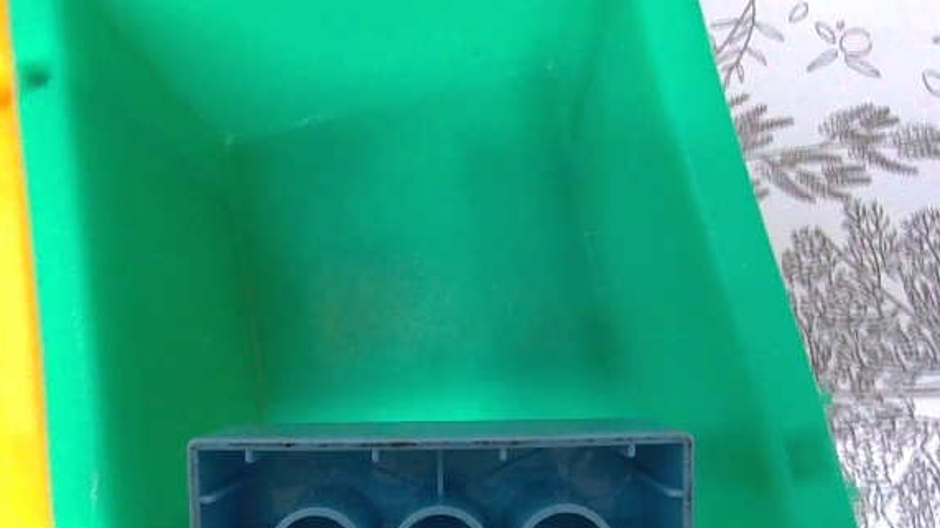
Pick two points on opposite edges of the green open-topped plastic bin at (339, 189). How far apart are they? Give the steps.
Real span ≈ 12.9 cm
Opposite edges: (40, 281), (777, 273)
Span in pixels = √((777 − 40)² + (281 − 273)²) = 737 px
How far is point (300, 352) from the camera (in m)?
0.182
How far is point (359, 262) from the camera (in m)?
0.185
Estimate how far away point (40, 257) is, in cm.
12.0
